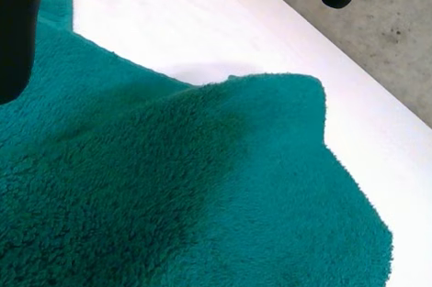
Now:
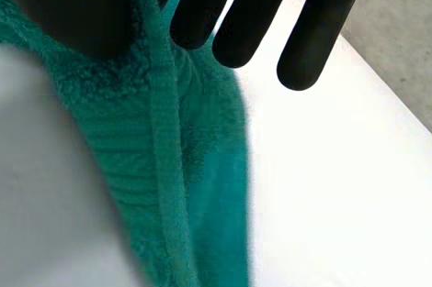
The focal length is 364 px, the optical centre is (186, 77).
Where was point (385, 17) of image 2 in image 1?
out of view
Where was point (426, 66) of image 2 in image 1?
out of view
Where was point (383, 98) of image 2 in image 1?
out of view
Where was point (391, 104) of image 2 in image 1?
out of view
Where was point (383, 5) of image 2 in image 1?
[431, 76]
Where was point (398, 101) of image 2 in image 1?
out of view
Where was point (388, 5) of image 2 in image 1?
out of view
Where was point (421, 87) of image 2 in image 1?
out of view
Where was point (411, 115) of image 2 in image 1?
out of view
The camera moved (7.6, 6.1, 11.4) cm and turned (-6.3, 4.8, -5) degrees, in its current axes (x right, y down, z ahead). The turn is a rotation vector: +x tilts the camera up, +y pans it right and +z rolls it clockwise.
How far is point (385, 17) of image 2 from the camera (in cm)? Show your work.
In image 1: out of view, so can't triangulate
Depth by eye ≈ 46.8 cm
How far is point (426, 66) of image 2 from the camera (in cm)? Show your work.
In image 1: out of view, so can't triangulate
Depth by eye ≈ 45.2 cm
